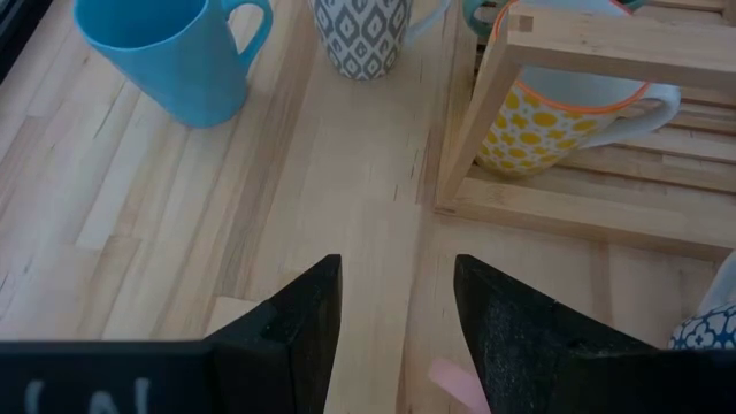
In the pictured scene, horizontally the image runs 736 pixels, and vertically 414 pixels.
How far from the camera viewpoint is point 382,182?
293 millimetres

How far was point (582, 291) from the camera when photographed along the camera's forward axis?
0.260 meters

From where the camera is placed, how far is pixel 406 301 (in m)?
0.260

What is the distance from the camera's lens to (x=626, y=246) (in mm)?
271

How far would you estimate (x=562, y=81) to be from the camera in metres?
0.197

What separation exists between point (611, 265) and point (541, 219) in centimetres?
6.5

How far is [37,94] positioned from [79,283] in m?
0.188

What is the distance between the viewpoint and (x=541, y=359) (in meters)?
0.064

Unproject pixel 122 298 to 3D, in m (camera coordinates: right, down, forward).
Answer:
(-0.177, 0.063, 0.264)

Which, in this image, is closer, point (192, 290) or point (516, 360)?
point (516, 360)

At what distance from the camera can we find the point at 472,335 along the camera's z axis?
9.3cm

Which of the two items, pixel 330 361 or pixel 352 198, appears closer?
pixel 330 361

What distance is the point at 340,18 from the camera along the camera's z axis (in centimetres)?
26.6

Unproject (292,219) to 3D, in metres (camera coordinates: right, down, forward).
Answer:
(-0.059, 0.006, 0.283)

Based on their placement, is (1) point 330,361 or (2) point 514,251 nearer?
(1) point 330,361

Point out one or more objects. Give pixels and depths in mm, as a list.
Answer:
- blue mug (173, 52): 231 mm

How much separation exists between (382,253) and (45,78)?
34.4 centimetres

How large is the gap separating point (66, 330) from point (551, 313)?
31.6 cm
